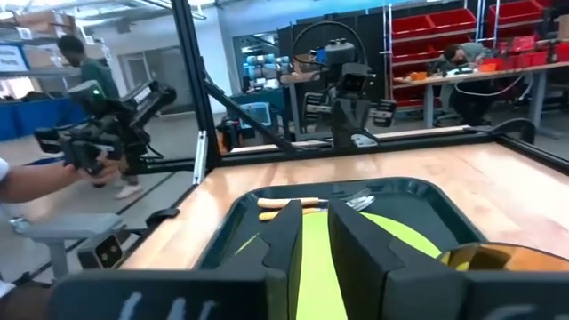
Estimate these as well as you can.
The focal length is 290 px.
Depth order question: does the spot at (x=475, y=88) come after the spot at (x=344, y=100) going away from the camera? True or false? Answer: True
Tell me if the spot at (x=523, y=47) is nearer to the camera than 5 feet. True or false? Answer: False
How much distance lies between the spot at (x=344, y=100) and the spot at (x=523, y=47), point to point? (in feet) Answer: 10.3 feet
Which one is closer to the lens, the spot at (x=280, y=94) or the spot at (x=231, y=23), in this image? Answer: The spot at (x=280, y=94)
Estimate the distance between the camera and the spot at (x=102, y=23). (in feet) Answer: 14.4 feet
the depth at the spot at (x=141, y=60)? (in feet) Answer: 15.0 feet
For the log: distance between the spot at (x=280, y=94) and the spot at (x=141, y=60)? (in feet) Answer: 10.3 feet
